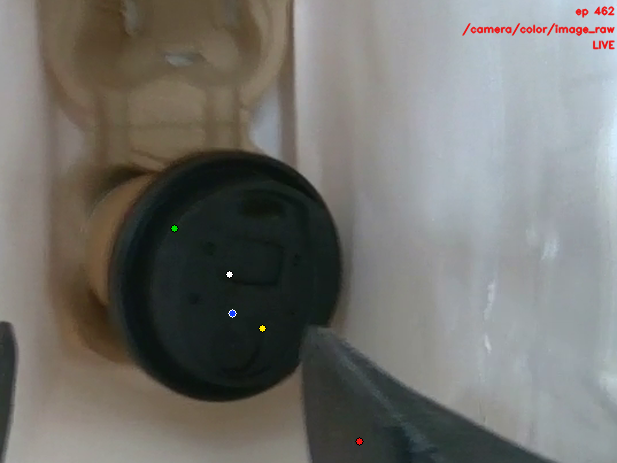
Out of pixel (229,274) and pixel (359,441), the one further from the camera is pixel (229,274).
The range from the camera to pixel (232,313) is 271 millimeters.
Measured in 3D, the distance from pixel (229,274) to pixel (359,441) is 164 millimeters.
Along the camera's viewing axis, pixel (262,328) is 277 millimeters out.
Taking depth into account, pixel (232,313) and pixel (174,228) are 39 millimeters apart.
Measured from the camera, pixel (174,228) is 257 millimeters away.
